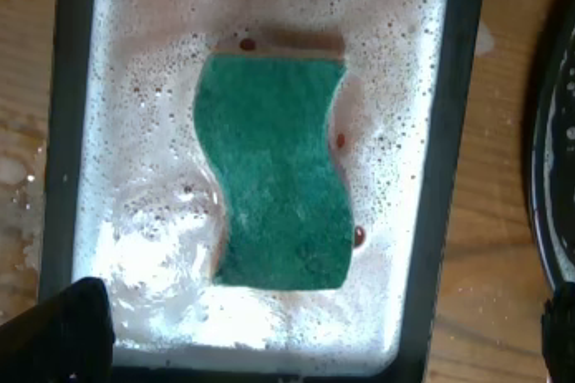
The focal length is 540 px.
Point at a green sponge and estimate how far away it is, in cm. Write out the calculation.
Pixel: (264, 95)
Endpoints: (267, 57), (279, 289)
Apparent size = √((279 − 267)² + (289 − 57)²) = 232 px
True size ≈ 11.2 cm
Distance = focal length × true size / apparent size = 540 × 11.2 / 232 = 26.1 cm
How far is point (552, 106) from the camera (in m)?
0.296
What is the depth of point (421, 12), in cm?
27.8
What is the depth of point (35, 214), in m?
0.272
